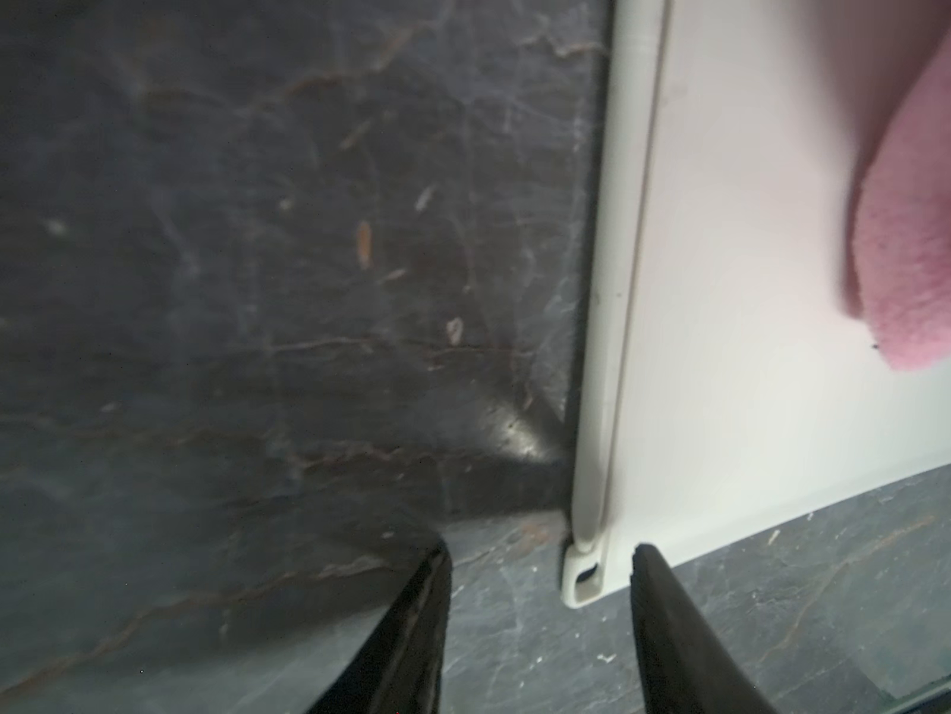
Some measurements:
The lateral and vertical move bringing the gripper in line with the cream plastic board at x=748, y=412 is 60 mm to the right and 23 mm up.
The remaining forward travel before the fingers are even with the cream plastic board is 30 mm.
